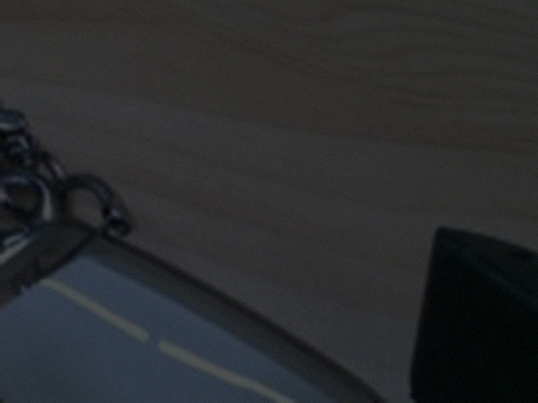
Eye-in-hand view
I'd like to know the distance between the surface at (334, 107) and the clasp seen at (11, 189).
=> 6.9 centimetres
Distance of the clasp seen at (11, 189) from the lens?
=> 13.5 centimetres
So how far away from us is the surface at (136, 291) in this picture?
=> 12.2 centimetres
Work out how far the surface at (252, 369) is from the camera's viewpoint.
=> 11.4 centimetres
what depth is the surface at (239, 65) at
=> 17.0 centimetres
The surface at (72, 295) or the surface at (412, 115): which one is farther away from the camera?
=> The surface at (412, 115)
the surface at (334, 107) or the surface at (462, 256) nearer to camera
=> The surface at (462, 256)
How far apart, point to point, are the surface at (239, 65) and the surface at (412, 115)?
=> 3.7 centimetres
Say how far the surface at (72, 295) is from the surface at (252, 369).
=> 3.1 centimetres
